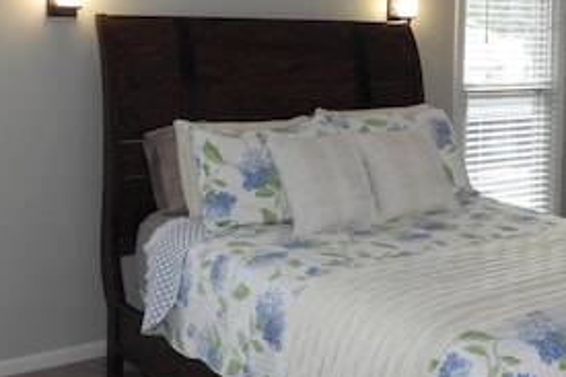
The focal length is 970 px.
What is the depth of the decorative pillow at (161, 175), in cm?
405.9
